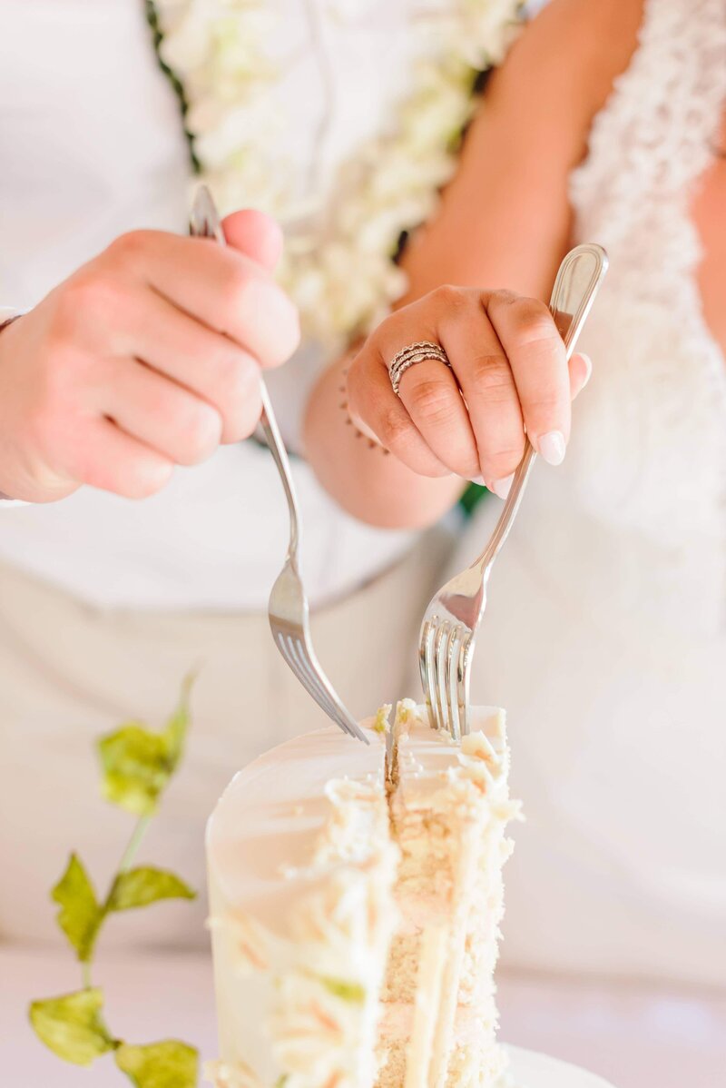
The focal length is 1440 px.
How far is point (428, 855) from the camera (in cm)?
41.6
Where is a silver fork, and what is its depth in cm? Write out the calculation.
Pixel: (289, 577)
Opposite edges: (202, 185), (363, 742)
Size in the image = sqrt((363 - 202)^2 + (742 - 185)^2) = 580 px
True size ≈ 17.5 cm
Depth = focal length * true size / size in the image = 1440 * 17.5 / 580 = 43.4 cm
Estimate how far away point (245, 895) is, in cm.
39.0
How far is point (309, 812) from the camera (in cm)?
41.5
